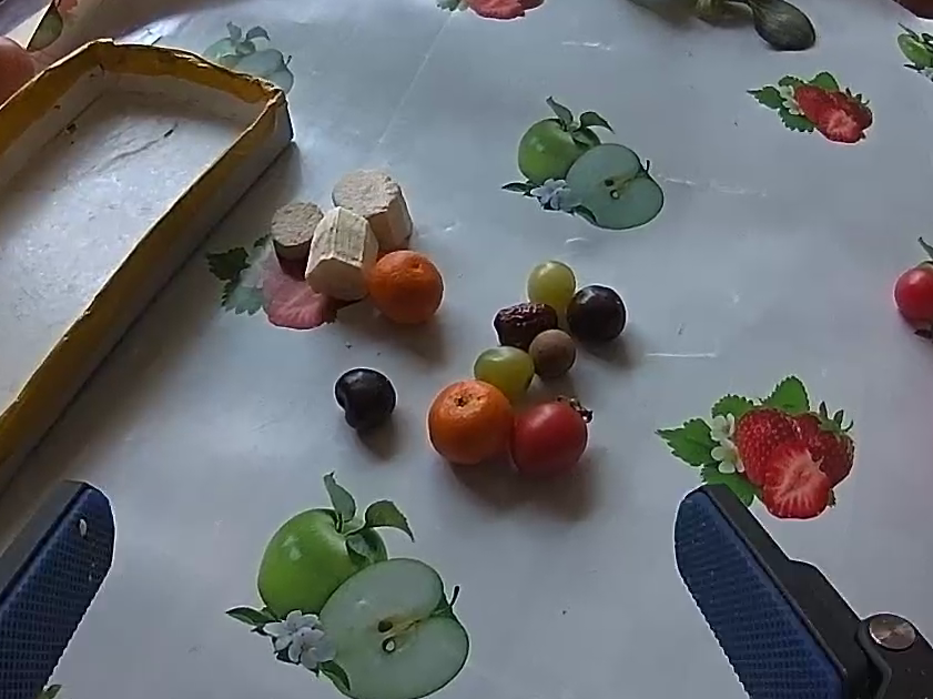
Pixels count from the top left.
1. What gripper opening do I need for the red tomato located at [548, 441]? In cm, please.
3.1 centimeters
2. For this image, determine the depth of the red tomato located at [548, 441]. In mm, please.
263 millimeters
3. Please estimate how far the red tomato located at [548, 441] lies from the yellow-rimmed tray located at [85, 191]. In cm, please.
33.1 centimeters
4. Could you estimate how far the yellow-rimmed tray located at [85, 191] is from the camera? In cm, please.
41.8 centimeters
